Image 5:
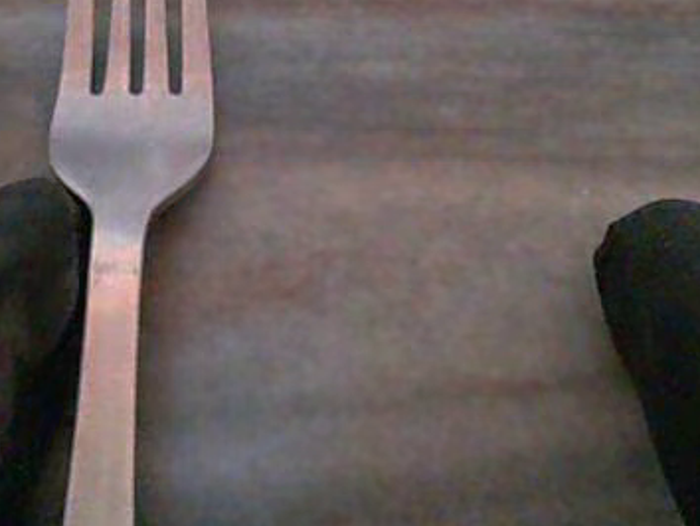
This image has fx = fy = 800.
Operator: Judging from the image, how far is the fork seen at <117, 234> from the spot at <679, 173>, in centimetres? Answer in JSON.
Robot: {"result_cm": 8}
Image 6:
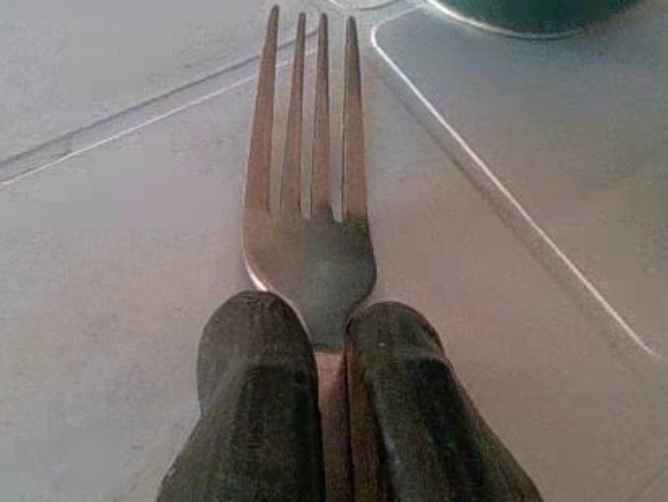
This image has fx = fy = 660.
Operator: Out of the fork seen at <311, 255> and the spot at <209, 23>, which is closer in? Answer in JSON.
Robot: {"result": "fork seen at <311, 255>"}
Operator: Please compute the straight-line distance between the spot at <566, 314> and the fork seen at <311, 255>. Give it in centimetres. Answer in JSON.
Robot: {"result_cm": 5}
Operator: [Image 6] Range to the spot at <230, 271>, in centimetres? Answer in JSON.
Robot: {"result_cm": 11}
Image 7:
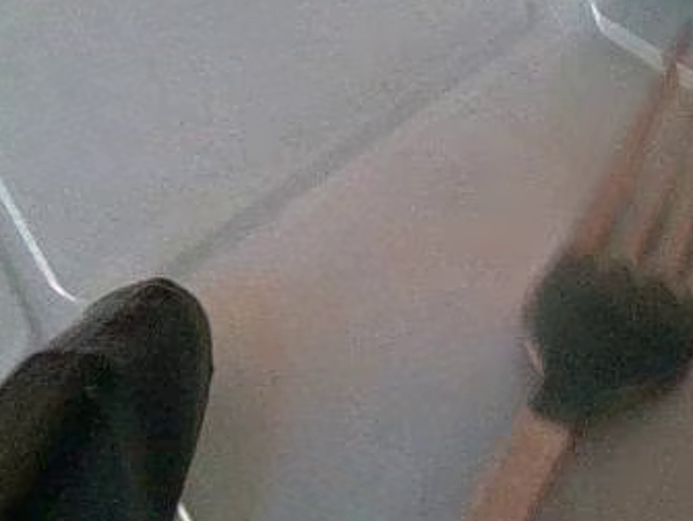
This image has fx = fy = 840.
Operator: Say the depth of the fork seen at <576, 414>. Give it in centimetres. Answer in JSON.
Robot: {"result_cm": 10}
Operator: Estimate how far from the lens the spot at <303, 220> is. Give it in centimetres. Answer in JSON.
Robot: {"result_cm": 13}
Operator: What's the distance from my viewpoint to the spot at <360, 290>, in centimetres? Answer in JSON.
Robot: {"result_cm": 11}
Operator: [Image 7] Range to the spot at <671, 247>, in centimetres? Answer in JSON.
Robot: {"result_cm": 11}
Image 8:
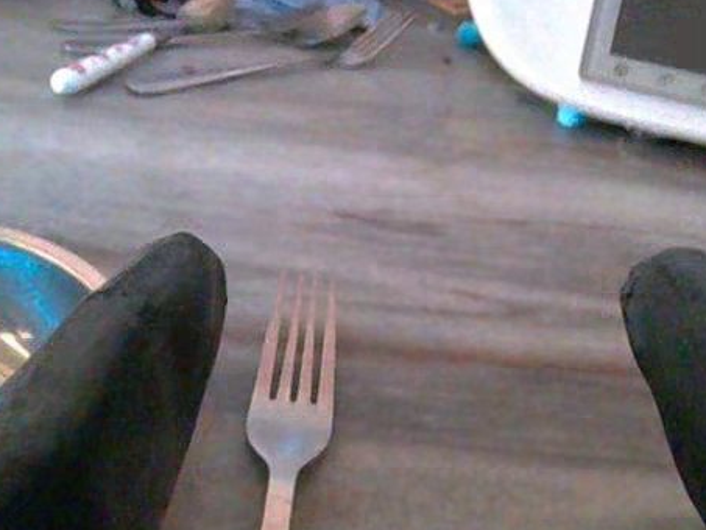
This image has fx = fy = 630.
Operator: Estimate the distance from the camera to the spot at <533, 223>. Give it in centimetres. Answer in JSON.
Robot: {"result_cm": 27}
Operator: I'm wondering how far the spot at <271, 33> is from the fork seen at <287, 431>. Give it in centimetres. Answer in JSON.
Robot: {"result_cm": 30}
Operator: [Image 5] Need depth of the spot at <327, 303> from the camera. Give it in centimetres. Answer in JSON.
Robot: {"result_cm": 10}
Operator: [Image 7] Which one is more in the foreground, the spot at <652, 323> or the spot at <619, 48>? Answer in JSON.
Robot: {"result": "spot at <652, 323>"}
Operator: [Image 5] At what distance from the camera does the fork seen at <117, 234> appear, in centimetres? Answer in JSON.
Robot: {"result_cm": 10}
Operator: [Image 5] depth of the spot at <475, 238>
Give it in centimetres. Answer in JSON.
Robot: {"result_cm": 11}
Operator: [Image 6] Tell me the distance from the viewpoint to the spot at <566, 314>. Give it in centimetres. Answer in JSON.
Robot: {"result_cm": 11}
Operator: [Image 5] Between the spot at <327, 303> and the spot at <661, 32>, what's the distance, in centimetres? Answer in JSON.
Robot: {"result_cm": 8}
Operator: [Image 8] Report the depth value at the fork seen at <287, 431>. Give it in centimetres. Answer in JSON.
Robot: {"result_cm": 17}
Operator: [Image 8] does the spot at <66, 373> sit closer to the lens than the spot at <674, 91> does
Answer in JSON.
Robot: {"result": true}
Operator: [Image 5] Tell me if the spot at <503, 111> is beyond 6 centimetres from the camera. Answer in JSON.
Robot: {"result": true}
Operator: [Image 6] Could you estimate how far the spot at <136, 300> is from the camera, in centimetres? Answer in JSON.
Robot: {"result_cm": 10}
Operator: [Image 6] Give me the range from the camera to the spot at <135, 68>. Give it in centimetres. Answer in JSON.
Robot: {"result_cm": 14}
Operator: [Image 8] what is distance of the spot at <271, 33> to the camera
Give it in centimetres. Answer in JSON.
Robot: {"result_cm": 40}
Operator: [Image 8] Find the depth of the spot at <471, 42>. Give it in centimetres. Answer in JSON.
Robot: {"result_cm": 44}
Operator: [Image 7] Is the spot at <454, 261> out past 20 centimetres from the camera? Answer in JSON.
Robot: {"result": false}
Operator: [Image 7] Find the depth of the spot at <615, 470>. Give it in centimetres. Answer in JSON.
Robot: {"result_cm": 9}
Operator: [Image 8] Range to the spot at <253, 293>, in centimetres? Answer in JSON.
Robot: {"result_cm": 21}
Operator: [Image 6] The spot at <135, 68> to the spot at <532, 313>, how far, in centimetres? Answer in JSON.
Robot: {"result_cm": 9}
